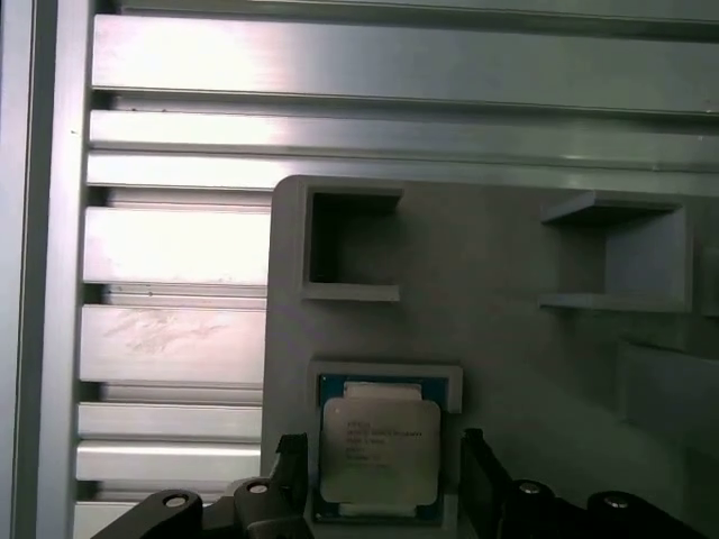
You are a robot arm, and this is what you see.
Input: Could you tell me whether the pale square chip at x=380, y=442 would fit into a gap 2 centimetres wide? Answer yes or no.
Output: No.
